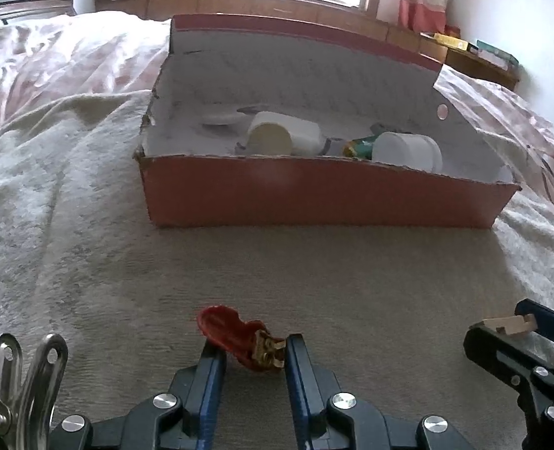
### Is the surface at column 234, row 368 more than 5 cm from where the picture was taken? Write 1 for yes and 0 for no.
1

### Can you tell how far the surface at column 199, row 140 is from the camera in cm? No need to be exact. Number only.
22

### What is the depth value of the surface at column 394, row 26 in cm? No need to be exact. Number only.
204

### Tell me: the surface at column 170, row 305 or the surface at column 262, row 51, which is nearer the camera?
surface at column 170, row 305

